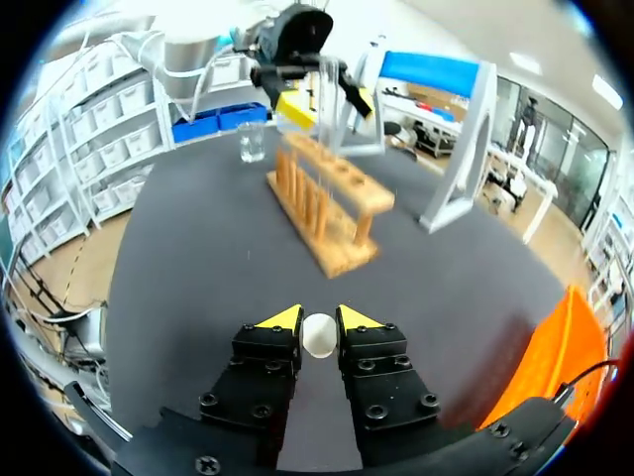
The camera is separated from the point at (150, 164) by 149.8cm.
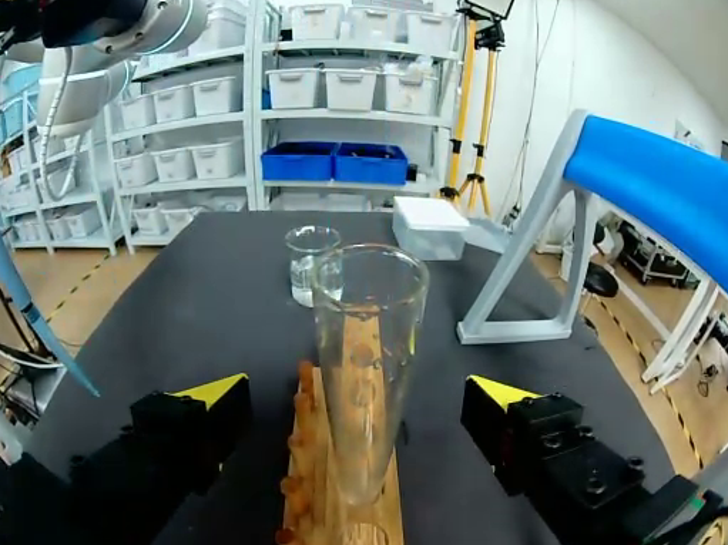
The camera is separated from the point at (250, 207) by 179.6cm.
